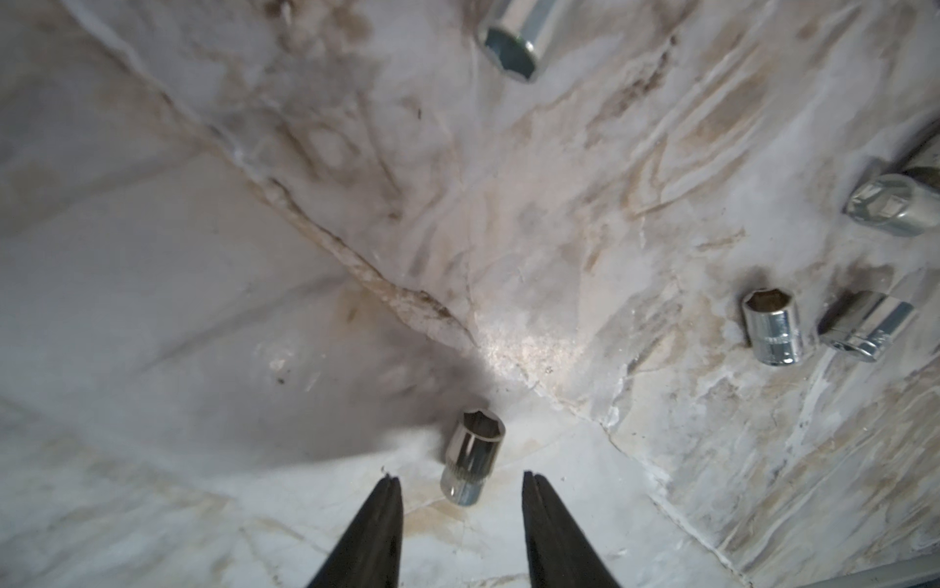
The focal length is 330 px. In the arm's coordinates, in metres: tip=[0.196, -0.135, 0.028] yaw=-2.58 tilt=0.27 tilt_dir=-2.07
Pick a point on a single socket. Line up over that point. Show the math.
Single socket: at (473, 457)
Where the gripper would land: (461, 478)
Error right in the image ≈ 0.004 m
Error up in the image ≈ 0.006 m
Image right, in the arm's axes = (cos(yaw), sin(yaw)) = (cos(-2.58), sin(-2.58)) = (-0.846, -0.533)
Image up, in the arm's axes = (-sin(yaw), cos(yaw)) = (0.533, -0.846)
Move = error right × image right + error up × image up = 0.004 × (-0.846, -0.533) + 0.006 × (0.533, -0.846) = (0.000, -0.007) m
Goal = tip + move = (0.196, -0.135) + (0.000, -0.007) = (0.196, -0.142) m
Length of the move = √(0.000² + (-0.007)²) = 0.007 m
Lined up before the move (within 0.02 m)? 0.007 < 0.02, so yes
